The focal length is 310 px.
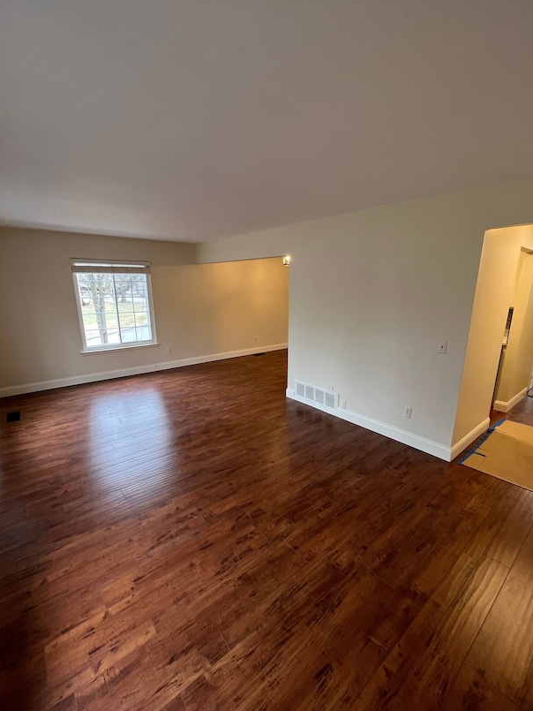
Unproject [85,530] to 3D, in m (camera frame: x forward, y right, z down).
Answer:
(2.19, -1.31, 1.26)

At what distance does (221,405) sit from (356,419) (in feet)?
6.21

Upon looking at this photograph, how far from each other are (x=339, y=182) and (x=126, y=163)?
150 centimetres

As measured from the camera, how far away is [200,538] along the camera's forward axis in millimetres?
2107

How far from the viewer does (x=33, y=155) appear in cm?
184

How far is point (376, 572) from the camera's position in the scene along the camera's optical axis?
1832 millimetres

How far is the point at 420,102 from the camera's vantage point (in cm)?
132

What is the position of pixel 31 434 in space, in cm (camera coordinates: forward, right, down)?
(356, -274, 93)

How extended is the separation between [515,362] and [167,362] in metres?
5.76

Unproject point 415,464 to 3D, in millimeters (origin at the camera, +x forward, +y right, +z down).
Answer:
(2939, 1430, 1047)

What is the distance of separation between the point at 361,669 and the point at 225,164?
2802 mm

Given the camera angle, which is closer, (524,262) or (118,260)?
(524,262)

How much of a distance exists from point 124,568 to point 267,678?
3.45 ft

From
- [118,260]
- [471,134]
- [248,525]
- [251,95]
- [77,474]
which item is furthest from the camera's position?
[118,260]

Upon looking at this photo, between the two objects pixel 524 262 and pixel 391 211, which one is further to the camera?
pixel 524 262

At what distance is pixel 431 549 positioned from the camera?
2.00 meters

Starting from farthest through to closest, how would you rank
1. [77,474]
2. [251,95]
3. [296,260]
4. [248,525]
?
[296,260], [77,474], [248,525], [251,95]

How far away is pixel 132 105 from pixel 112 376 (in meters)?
5.02

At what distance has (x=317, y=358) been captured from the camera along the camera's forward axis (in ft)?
13.5

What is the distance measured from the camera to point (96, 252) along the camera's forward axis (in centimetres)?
508

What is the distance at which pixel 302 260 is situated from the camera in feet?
13.2

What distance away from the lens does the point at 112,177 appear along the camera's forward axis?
224 centimetres

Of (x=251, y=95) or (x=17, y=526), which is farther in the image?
(x=17, y=526)
